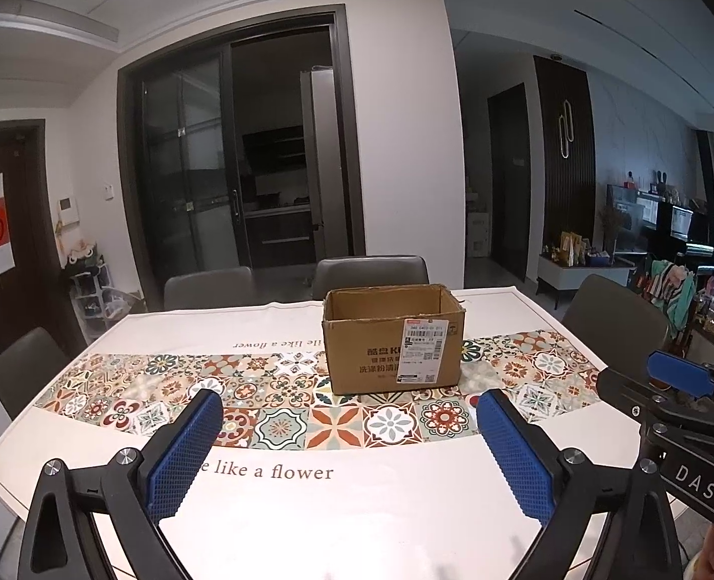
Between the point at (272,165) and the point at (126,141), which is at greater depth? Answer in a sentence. Of the pair the point at (272,165) and the point at (126,141), the one farther out is the point at (272,165).
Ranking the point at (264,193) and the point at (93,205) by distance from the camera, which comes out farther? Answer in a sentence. Of the point at (264,193) and the point at (93,205), the one sitting further away is the point at (264,193).
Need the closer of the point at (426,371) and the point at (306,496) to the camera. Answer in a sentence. Checking the point at (426,371) against the point at (306,496), the one with less depth is the point at (306,496).
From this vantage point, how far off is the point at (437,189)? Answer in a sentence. The point at (437,189) appears at a camera distance of 159 cm.
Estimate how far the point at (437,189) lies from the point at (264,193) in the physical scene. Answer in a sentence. From the point at (264,193) to the point at (437,189) it is 275 cm.
